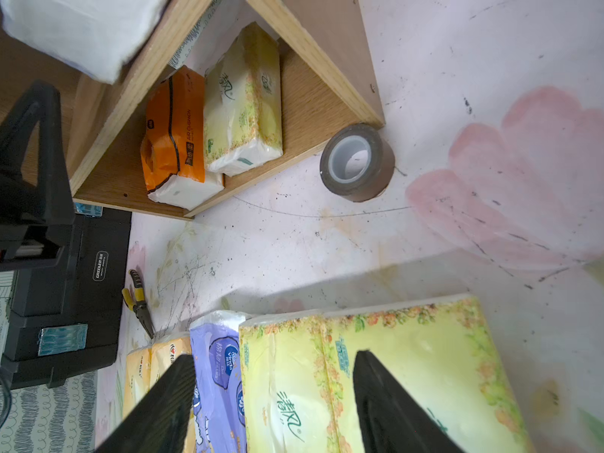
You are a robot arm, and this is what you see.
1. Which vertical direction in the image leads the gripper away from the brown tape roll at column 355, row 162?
down
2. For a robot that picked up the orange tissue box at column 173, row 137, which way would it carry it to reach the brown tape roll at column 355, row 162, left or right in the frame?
right
